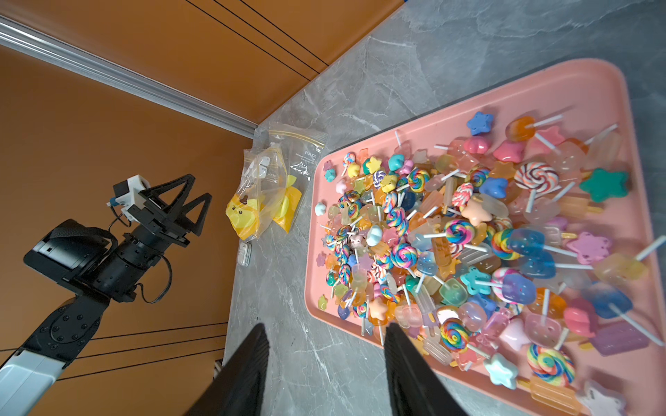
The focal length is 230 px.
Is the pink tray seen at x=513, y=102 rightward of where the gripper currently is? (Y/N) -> Y
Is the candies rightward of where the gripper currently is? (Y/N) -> Y
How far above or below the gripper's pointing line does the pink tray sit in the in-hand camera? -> up 68 millimeters
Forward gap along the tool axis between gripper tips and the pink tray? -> 190 millimeters
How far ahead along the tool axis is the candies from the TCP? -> 115 millimeters
